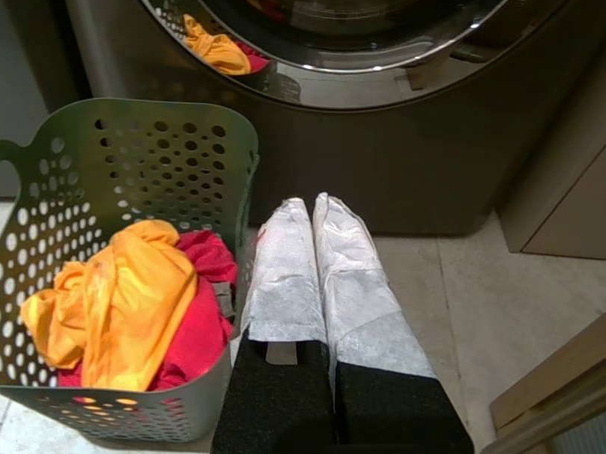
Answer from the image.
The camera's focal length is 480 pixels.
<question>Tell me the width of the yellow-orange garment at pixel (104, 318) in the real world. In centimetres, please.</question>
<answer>Around 21.2 cm across.</answer>
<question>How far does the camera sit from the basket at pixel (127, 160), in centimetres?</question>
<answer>70.9 cm.</answer>
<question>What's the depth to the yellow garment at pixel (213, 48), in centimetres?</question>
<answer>About 60.5 cm from the camera.</answer>
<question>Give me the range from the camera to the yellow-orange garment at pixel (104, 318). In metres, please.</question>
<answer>It's roughly 0.606 m from the lens.</answer>
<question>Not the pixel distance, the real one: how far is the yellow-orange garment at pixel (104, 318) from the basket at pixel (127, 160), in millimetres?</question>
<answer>Estimated: 238 mm.</answer>
